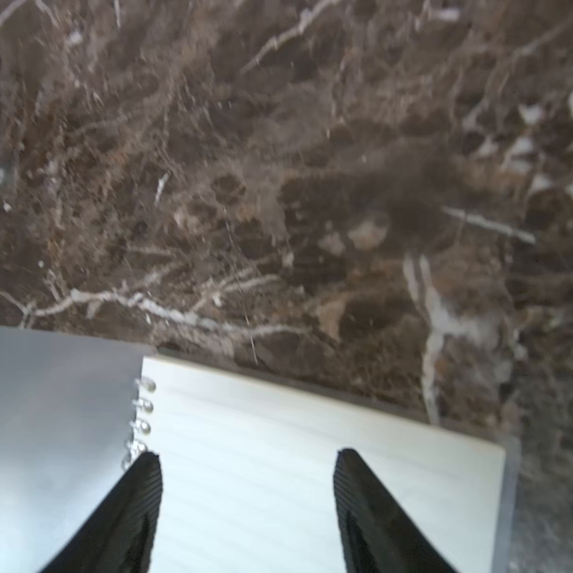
[request] Tell me the gap between the fingertips and the lined page @ (247, 438). Roughly is fine.
[reply] approx. 0.05 meters
